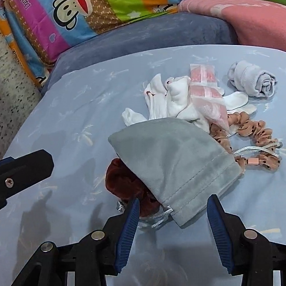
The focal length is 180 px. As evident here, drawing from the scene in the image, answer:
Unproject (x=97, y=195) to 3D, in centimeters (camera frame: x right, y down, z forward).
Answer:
(-5.1, 5.5, 18.3)

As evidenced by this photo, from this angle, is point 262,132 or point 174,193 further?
point 262,132

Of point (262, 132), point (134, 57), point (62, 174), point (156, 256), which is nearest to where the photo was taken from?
point (156, 256)

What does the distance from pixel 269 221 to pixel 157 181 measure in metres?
0.10

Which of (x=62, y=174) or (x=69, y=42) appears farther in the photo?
(x=69, y=42)

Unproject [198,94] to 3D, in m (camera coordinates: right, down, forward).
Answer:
(0.062, -0.057, 0.193)

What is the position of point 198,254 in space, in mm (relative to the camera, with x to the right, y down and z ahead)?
(40, 88, 115)

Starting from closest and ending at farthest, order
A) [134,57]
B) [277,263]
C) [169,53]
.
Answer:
[277,263]
[169,53]
[134,57]

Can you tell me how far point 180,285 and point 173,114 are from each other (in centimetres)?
16.6

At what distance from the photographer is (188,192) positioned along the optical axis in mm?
126

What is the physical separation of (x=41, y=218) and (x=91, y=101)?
214 mm

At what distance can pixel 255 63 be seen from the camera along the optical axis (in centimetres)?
25.9

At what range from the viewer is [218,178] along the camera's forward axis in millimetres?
126

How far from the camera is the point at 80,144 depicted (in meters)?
0.25

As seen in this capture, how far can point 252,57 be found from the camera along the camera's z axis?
0.28 m

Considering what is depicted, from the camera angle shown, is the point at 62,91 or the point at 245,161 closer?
the point at 245,161

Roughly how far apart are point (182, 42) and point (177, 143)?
544 mm

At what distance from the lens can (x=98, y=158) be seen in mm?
217

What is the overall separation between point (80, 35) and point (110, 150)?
2.653ft

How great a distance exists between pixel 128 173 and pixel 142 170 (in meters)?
0.01

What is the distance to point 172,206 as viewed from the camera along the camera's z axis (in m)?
0.12

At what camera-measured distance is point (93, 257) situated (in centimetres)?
6.2

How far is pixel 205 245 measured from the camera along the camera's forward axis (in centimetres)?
11.8
